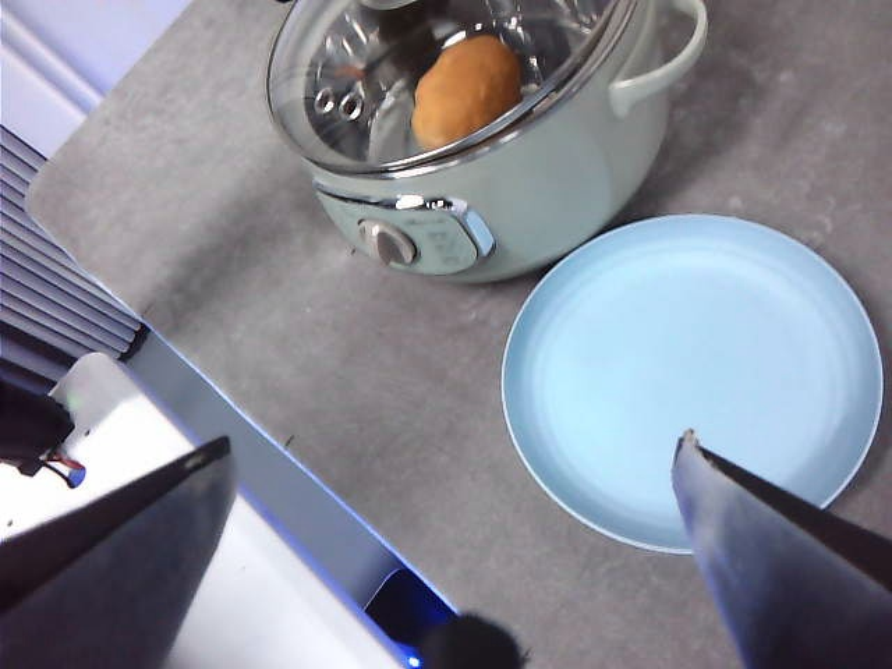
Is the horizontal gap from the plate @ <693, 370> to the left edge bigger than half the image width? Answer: yes
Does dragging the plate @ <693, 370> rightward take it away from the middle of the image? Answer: yes
